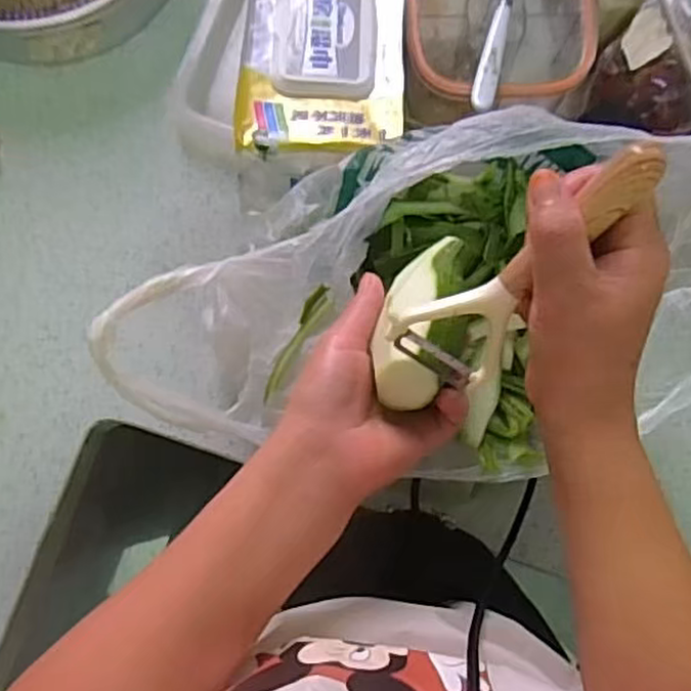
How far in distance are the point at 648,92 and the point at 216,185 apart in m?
0.334

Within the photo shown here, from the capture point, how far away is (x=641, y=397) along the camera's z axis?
443 mm

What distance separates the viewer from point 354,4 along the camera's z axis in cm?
54.1

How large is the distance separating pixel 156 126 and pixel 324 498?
1.300 feet

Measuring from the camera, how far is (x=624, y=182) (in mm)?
299

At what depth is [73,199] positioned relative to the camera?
0.600m

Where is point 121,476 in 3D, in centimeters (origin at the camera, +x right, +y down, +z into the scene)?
(-19.6, 11.8, 62.9)

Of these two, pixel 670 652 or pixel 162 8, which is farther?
pixel 162 8

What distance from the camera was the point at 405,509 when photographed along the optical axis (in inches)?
18.63

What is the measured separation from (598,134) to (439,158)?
0.306 ft

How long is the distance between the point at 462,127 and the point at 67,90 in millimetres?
355

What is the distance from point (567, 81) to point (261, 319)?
30.6cm

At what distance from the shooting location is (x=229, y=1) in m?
0.622

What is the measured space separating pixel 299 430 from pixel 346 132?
24.1cm

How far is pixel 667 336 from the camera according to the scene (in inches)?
17.00

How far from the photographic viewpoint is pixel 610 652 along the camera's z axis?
32.5cm

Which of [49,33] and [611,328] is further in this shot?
[49,33]

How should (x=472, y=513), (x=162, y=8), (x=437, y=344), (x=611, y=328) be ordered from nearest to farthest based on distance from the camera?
1. (x=611, y=328)
2. (x=437, y=344)
3. (x=472, y=513)
4. (x=162, y=8)

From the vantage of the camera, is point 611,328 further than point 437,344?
No

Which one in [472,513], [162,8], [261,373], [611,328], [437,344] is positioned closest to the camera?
[611,328]

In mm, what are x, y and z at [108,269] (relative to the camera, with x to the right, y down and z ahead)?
(-187, -57, 589)

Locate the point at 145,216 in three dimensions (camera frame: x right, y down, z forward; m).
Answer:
(-0.159, -0.100, 0.599)

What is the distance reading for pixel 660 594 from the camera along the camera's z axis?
312mm
